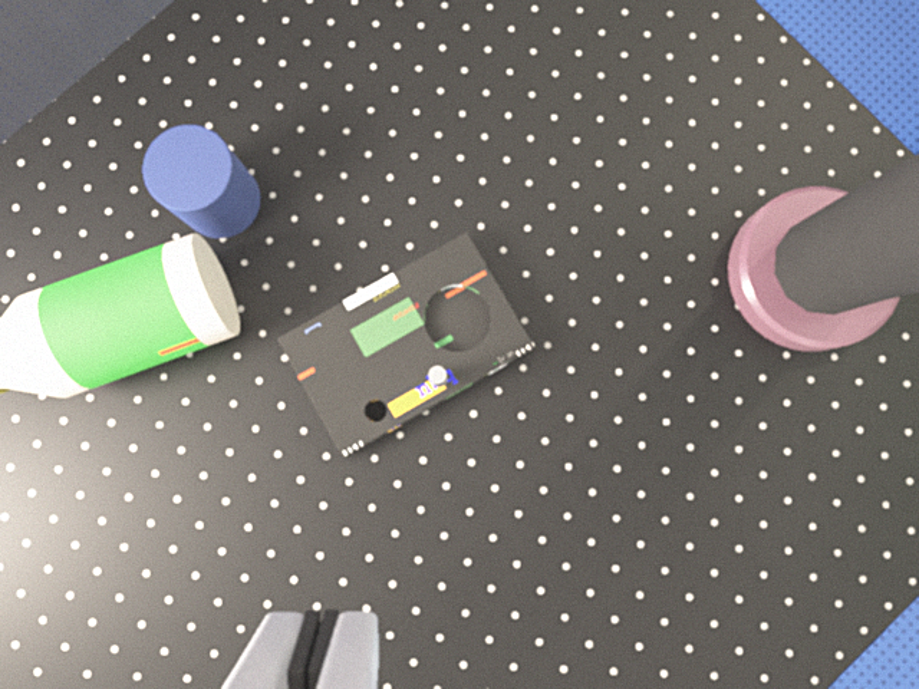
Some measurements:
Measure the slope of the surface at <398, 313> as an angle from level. 0°.
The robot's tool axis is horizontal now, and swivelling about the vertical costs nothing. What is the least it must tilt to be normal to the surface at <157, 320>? 59°.
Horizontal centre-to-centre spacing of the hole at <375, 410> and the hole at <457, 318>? 2.6 in.
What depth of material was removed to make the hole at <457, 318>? 0.2 in.
